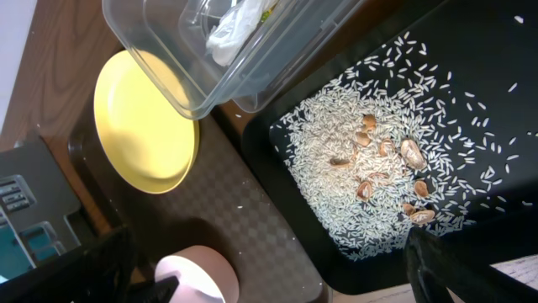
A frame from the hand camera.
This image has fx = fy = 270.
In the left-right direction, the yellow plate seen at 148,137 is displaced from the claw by 0.164 m left.
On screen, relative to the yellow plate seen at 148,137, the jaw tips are lower.
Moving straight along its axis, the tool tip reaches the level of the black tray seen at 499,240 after 0.090 m.
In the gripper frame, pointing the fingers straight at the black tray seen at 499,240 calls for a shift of 0.178 m right and 0.078 m down.
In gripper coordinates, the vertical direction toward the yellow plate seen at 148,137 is down.
